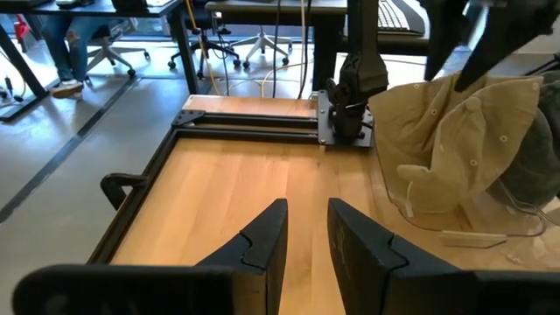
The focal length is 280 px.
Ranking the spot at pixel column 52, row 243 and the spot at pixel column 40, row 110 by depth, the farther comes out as the spot at pixel column 40, row 110.
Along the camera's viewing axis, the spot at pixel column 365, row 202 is 19.2 inches out.
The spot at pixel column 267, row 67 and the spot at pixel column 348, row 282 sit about 111.4 inches from each other.
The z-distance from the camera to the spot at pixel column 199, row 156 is 22.7 inches.
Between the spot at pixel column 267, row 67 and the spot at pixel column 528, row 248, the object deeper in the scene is the spot at pixel column 267, row 67.
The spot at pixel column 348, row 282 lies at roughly 3.1 inches from the camera.
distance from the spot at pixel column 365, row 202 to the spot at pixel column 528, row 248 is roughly 9.6 inches
